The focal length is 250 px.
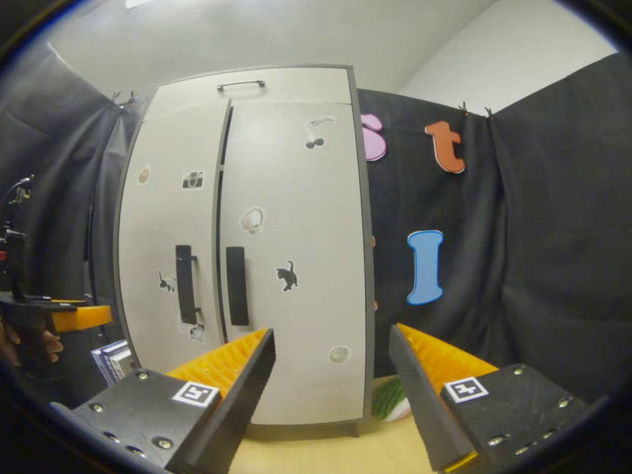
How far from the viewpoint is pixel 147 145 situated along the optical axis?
1.314 feet

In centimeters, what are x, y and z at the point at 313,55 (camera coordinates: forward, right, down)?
(157.6, -4.9, -180.4)

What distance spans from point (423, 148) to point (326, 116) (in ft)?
1.895

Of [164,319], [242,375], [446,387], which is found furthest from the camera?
[164,319]

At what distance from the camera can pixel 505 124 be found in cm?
80.5

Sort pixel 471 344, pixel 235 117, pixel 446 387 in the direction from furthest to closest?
pixel 471 344 > pixel 235 117 > pixel 446 387

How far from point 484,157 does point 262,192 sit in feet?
3.370

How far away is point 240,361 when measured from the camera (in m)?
0.108

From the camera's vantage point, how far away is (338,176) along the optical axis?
1.446ft

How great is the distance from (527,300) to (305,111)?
3.680 feet

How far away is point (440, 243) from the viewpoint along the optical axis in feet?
2.734

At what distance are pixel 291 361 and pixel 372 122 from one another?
90.9 centimetres

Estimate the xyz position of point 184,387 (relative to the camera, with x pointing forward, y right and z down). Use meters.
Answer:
(0.069, -0.054, 0.069)

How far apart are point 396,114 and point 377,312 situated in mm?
884

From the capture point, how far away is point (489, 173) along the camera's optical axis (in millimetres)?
864

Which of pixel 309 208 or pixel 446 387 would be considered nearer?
pixel 446 387

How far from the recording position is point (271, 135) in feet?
1.433

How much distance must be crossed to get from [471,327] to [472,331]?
0.028m

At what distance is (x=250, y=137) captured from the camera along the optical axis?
433 mm

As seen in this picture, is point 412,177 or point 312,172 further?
point 412,177

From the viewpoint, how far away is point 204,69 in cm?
156.0

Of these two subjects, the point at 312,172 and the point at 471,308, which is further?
the point at 471,308

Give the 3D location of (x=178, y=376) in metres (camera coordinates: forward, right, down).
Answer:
(0.083, -0.065, 0.074)
